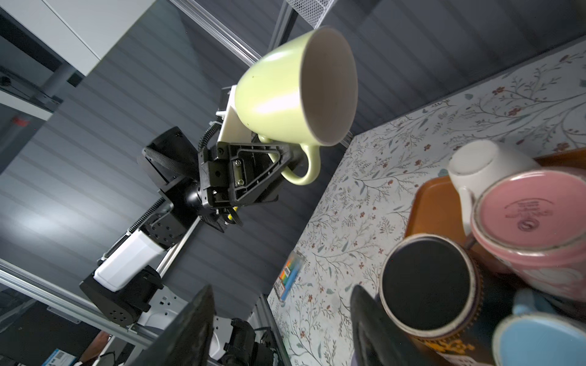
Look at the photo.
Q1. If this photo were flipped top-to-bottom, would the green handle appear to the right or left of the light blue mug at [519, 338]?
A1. Left

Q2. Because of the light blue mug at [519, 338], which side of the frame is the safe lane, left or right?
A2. Left

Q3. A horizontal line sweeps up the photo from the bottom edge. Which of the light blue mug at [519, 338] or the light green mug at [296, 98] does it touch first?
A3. The light blue mug

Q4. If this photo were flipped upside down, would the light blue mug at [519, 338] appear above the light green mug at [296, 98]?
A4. Yes

